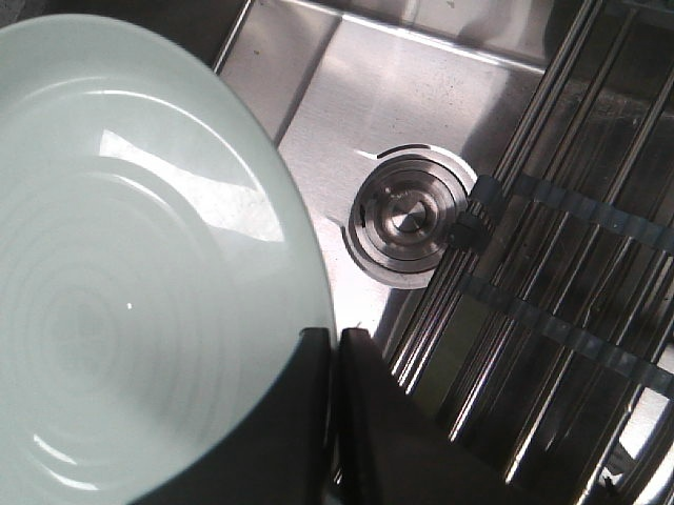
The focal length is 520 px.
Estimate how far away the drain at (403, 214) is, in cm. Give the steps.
Actual span ≈ 13.7 cm
Endpoints: (374, 277), (435, 149)
Span in the image = √((435 - 374)² + (277 - 149)²) = 142 px
Distance = focal length · actual span / span in the image = 520 · 13.7 / 142 = 50.2 cm
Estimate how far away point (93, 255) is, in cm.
16.2
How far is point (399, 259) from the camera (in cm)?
49.2
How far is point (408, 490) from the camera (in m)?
0.060
